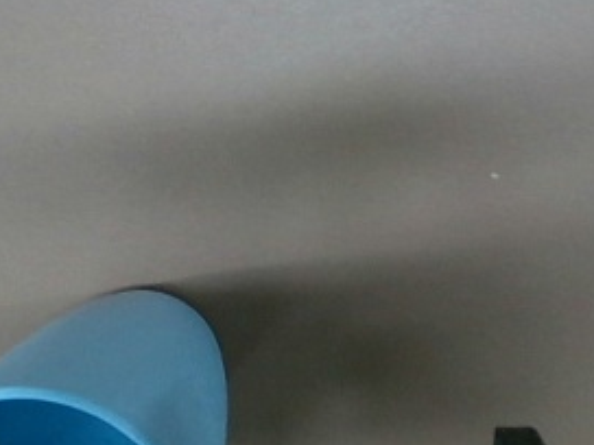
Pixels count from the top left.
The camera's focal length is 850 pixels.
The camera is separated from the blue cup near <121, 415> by 0.196 meters.
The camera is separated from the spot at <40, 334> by 0.248 meters.
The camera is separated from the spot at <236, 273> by 0.297 meters.
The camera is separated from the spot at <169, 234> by 0.295 meters.
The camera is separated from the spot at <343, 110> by 0.279 meters.
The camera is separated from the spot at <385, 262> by 0.292 meters.
